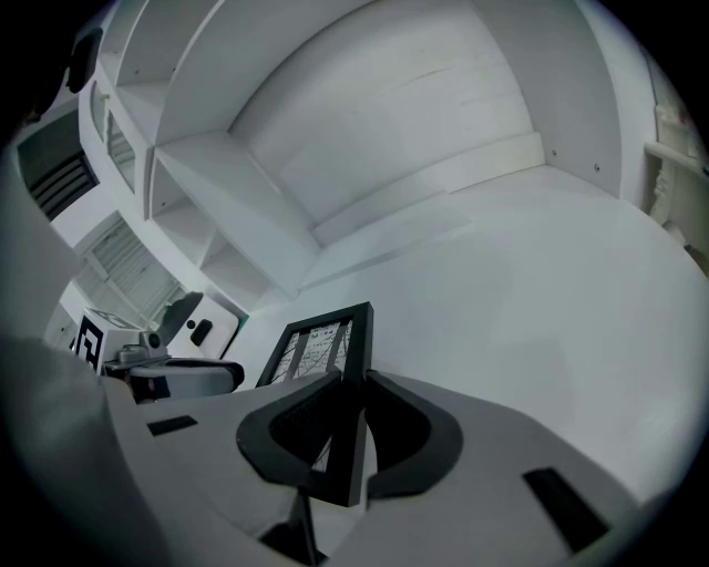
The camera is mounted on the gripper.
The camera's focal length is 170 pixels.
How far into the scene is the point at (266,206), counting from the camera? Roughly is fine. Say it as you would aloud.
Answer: forty centimetres
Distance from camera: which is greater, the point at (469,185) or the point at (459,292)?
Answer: the point at (469,185)
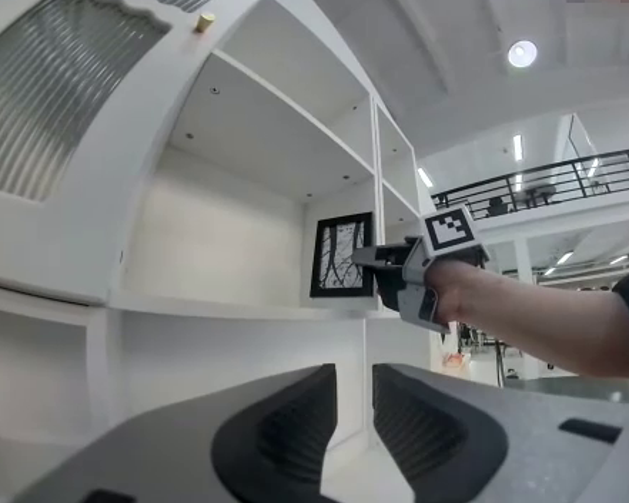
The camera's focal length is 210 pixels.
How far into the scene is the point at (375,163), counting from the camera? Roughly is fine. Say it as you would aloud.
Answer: forty-nine centimetres
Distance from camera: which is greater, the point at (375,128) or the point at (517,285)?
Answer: the point at (375,128)
